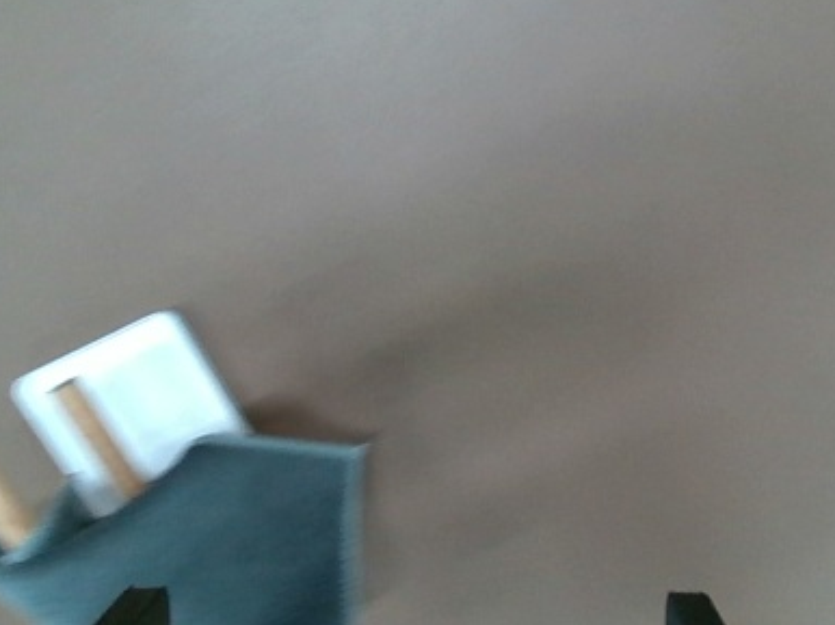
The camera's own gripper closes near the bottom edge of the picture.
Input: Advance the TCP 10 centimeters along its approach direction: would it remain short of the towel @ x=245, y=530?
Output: yes
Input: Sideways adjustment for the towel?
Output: 11.0 centimeters left
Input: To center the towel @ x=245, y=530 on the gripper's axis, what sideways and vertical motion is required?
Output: 11.0 centimeters left, 8.7 centimeters down
